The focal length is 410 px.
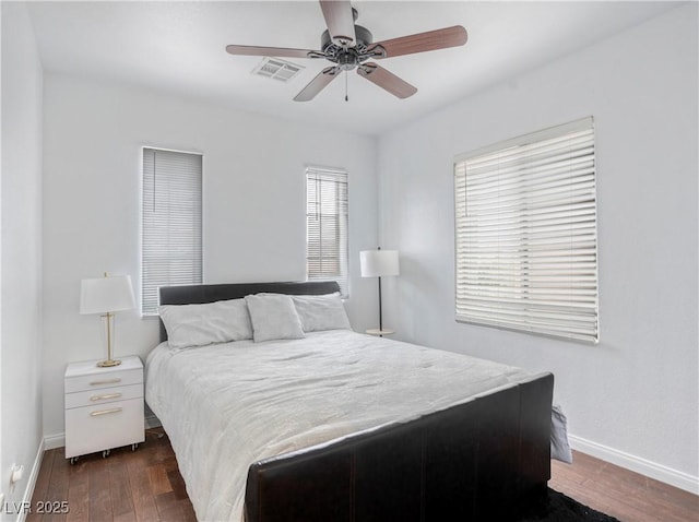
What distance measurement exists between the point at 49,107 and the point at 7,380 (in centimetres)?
220

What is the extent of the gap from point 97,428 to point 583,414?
3.37m

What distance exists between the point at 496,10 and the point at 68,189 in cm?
321

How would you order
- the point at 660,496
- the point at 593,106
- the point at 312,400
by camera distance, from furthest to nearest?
the point at 593,106, the point at 660,496, the point at 312,400

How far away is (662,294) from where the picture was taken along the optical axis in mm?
2438

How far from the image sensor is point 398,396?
1884 mm

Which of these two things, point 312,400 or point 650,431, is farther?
point 650,431

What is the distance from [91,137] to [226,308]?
5.61ft

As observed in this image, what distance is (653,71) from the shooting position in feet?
8.11

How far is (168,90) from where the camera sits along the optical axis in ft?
11.1

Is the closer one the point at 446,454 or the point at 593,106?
the point at 446,454

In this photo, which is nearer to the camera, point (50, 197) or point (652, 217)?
point (652, 217)

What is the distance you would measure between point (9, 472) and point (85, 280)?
1.37 metres

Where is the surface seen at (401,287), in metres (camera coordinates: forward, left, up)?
(4.45, -0.57, -0.29)

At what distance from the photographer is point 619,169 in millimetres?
2627

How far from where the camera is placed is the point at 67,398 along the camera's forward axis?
2691 millimetres

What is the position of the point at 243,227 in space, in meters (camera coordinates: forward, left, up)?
(3.84, 1.01, 0.32)

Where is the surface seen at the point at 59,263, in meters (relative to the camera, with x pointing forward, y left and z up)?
(3.04, 2.17, -0.02)

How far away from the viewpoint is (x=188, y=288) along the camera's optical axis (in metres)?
3.47

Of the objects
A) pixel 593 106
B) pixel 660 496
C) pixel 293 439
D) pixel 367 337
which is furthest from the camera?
pixel 367 337

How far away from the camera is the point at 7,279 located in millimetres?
1816

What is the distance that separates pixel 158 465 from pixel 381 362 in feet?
5.38

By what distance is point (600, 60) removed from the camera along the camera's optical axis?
107 inches
